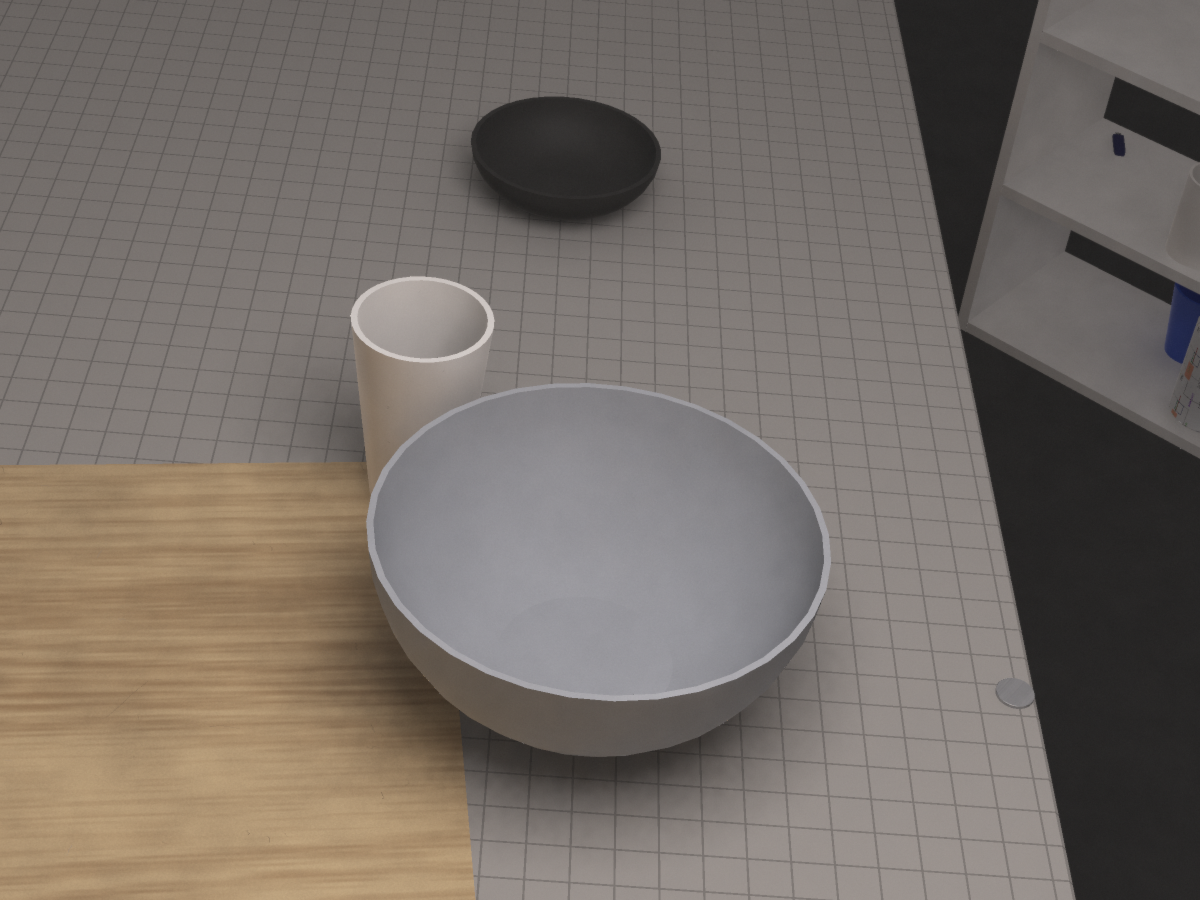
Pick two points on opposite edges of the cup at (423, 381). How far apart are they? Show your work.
True size ≈ 5.9 cm
Edges: (358, 388), (484, 375)
Size in the image = √((484 - 358)² + (388 - 375)²) = 127 px
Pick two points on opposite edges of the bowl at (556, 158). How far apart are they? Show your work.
True size ≈ 11.4 cm
Edges: (473, 158), (660, 158)
Size in the image = 660 - 473 = 187 px
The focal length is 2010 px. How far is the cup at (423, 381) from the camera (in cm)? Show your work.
Distance from the camera = focal length × true size / size in the image = 2010 × 5.9 / 127 = 93.4 cm
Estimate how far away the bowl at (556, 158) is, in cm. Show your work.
Distance from the camera = focal length × true size / size in the image = 2010 × 11.4 / 187 = 122.5 cm
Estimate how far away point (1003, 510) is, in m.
2.179
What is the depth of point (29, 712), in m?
0.868
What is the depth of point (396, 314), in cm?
96.4
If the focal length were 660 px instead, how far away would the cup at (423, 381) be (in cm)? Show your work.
Distance from the camera = focal length × true size / size in the image = 660 × 5.9 / 127 = 30.7 cm
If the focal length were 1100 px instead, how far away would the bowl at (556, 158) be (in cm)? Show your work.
Distance from the camera = focal length × true size / size in the image = 1100 × 11.4 / 187 = 67.1 cm
